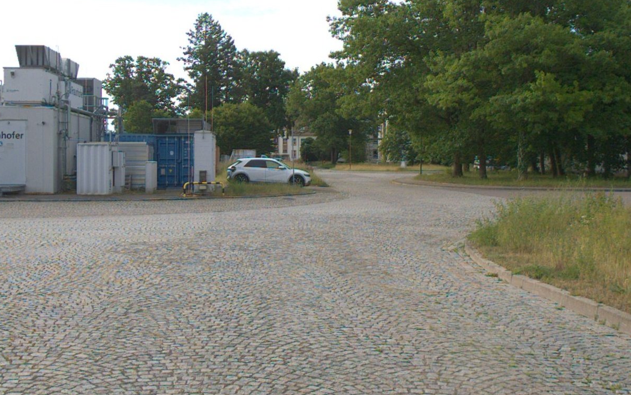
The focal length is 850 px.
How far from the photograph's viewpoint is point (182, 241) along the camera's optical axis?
1635 centimetres

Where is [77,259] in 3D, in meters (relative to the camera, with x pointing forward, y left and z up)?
(12.96, 3.68, -0.92)

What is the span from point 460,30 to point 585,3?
10123mm

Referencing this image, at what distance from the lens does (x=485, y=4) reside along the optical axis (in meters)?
50.0

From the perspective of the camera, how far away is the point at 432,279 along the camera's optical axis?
12.4 m

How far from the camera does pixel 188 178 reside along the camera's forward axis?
40971 mm

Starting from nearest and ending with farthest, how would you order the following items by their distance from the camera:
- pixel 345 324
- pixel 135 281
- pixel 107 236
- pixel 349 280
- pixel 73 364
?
pixel 73 364 < pixel 345 324 < pixel 135 281 < pixel 349 280 < pixel 107 236

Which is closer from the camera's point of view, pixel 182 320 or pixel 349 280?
pixel 182 320

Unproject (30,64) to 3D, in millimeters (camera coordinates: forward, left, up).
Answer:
(36152, 12451, 5529)

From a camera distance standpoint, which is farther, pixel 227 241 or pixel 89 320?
pixel 227 241

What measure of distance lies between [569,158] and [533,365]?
56.0 m

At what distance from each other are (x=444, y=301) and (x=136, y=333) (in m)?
3.95

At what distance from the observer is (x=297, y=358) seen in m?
6.94

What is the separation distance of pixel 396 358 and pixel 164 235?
11024 millimetres

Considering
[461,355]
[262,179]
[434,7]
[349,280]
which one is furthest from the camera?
[434,7]

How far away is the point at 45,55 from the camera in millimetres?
36121

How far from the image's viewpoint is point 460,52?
56.7 metres

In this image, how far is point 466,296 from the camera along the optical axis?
10574 millimetres

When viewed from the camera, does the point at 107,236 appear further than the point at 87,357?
Yes

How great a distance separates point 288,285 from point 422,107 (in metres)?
45.4

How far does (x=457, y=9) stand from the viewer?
50510 mm

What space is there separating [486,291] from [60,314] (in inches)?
216

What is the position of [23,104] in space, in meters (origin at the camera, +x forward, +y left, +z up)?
(34.46, 12.15, 3.68)
